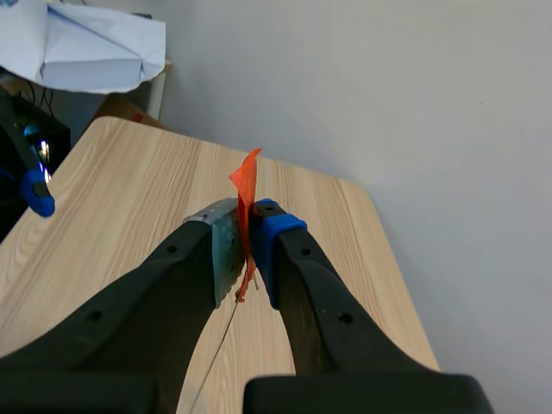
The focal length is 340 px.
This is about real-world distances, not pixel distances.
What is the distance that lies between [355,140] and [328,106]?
0.10 metres

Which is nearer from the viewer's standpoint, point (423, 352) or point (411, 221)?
point (423, 352)

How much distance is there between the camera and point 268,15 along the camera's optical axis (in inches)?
28.79

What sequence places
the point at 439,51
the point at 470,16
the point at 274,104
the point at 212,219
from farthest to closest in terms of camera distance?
the point at 274,104
the point at 439,51
the point at 470,16
the point at 212,219

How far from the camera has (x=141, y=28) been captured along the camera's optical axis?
77.5 centimetres

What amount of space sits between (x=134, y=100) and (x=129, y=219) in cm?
65.8

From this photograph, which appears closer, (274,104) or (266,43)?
(266,43)

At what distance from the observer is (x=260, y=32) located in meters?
0.76

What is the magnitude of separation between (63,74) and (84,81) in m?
0.04

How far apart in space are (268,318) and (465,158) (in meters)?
0.50

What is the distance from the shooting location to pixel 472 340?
0.82 meters

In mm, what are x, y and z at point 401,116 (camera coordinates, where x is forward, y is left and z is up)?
(691, -247, 181)

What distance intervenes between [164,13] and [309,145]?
51.5 centimetres

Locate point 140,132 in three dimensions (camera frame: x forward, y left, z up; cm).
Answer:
(65.8, 27.6, 14.2)

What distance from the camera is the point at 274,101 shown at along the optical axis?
82.2 centimetres

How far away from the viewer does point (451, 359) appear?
882mm

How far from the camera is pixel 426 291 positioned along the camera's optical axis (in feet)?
2.74

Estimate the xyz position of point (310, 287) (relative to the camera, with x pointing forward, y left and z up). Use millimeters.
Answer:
(74, -7, -18)

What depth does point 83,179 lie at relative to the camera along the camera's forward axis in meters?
0.52

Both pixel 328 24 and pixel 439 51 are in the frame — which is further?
pixel 328 24

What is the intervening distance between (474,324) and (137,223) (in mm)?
789

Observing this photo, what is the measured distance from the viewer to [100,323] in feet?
0.20

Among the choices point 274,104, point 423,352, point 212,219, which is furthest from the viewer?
point 274,104
